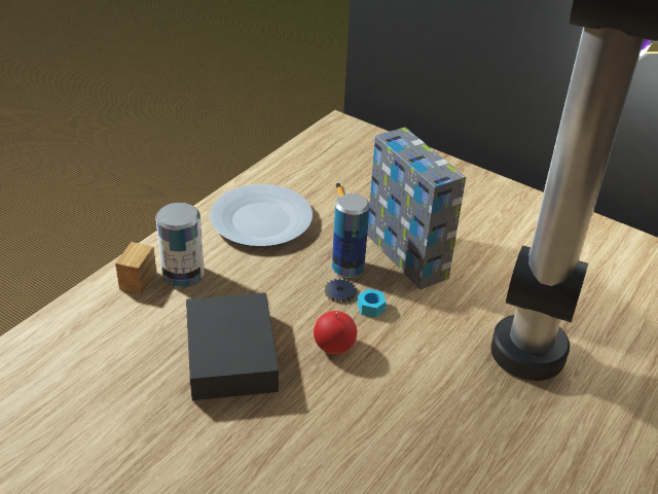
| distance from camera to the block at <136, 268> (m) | 1.3 |
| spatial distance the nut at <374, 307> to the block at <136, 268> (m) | 0.4 |
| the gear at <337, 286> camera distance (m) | 1.3 |
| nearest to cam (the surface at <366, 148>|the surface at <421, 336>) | surface at <421, 336> |
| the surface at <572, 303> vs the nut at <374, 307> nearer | surface at <572, 303> |
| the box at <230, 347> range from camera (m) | 1.2 |
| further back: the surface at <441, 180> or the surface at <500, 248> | surface at <500, 248> |
